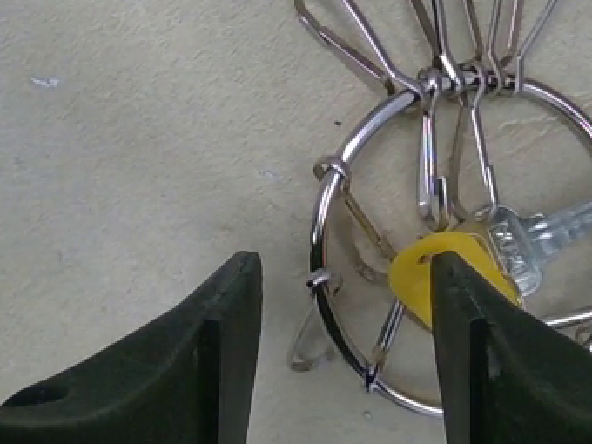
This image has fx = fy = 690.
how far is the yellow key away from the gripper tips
1.5 cm
